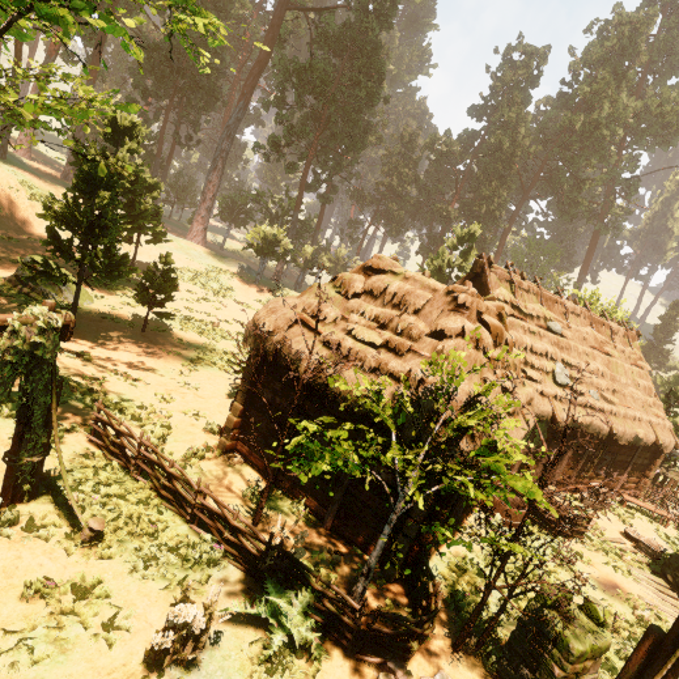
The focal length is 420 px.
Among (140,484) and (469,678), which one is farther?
(140,484)

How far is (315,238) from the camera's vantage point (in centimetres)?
5145

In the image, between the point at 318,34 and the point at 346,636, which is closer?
the point at 346,636

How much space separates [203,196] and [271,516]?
37806mm

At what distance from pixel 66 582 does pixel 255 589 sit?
2.96 meters

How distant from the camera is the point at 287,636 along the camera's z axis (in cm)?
680

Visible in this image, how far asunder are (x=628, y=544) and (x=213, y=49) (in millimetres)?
52014

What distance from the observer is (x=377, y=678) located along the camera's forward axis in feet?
21.0

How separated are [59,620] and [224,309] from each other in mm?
23479

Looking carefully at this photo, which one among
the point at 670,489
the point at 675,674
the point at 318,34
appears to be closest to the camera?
the point at 675,674

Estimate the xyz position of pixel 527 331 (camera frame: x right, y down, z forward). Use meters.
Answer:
(7.52, -0.29, 16.24)

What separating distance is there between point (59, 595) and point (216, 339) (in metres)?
15.8

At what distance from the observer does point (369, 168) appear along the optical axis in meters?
74.8

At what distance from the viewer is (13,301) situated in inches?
670

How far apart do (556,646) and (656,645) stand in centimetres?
160

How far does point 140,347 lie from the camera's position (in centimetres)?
1748

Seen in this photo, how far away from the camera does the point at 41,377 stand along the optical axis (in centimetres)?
711

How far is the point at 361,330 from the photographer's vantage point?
9.93 metres

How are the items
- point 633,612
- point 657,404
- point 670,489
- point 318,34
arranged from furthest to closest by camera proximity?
point 318,34
point 670,489
point 657,404
point 633,612

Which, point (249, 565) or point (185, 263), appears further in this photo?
point (185, 263)

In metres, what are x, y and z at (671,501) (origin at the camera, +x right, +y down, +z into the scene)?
(16.96, 8.29, 20.04)

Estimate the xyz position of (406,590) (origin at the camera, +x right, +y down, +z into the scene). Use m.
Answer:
(1.45, 5.42, 8.72)

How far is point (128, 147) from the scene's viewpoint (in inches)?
864
